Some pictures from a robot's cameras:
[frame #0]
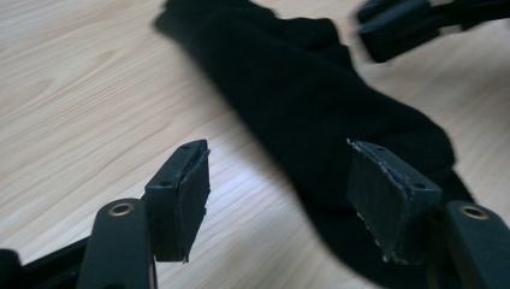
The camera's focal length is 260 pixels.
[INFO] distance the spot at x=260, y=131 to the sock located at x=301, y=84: 39 millimetres
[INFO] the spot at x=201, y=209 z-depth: 92 millimetres
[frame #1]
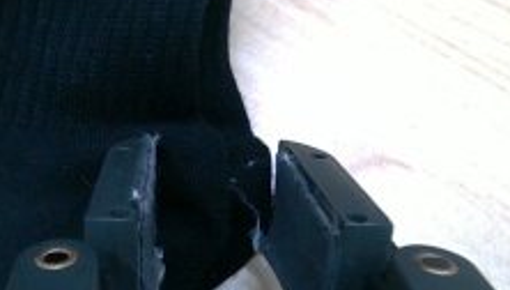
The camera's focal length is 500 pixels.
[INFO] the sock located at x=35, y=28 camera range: 108 millimetres
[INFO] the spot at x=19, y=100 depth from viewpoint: 102 millimetres
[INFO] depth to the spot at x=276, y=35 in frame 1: 141 millimetres
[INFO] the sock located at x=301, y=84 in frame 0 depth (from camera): 162 millimetres
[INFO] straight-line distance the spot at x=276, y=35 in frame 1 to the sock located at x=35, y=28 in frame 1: 64 millimetres
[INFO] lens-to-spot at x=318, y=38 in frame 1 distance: 142 millimetres
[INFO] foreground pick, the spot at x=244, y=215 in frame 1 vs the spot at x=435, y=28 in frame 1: the spot at x=244, y=215 in frame 1
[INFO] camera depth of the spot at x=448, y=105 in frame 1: 136 millimetres
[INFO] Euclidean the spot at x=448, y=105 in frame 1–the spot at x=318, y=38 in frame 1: 37 millimetres
